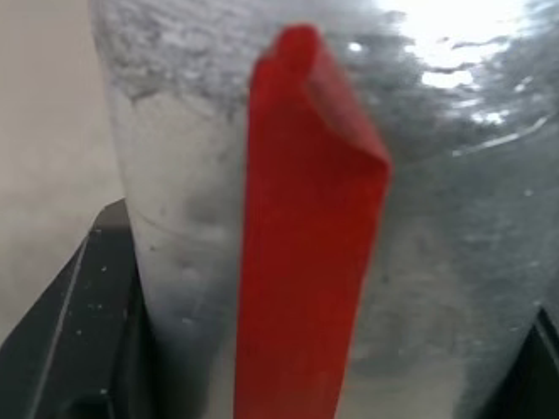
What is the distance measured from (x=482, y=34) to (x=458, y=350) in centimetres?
2.8

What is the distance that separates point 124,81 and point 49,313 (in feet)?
0.09

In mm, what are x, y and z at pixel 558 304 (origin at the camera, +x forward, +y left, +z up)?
(70, -28, -10)

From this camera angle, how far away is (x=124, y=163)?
61 mm

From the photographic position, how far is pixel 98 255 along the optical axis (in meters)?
0.07

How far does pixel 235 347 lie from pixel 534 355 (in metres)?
0.03

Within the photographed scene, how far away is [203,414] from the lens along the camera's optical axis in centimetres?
7.0

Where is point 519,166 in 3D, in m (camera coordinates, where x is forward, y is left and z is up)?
(0.056, -0.020, 0.004)

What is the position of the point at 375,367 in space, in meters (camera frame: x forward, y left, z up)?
(0.061, -0.009, -0.014)

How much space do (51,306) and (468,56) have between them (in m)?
0.05

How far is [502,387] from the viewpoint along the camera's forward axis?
72 millimetres

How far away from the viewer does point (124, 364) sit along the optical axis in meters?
0.06

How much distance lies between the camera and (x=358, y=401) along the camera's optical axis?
64 millimetres

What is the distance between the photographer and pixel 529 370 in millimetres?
69

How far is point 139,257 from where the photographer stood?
0.07 meters

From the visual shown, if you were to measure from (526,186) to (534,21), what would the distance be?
14 millimetres

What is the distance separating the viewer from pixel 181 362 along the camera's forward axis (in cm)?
6.7
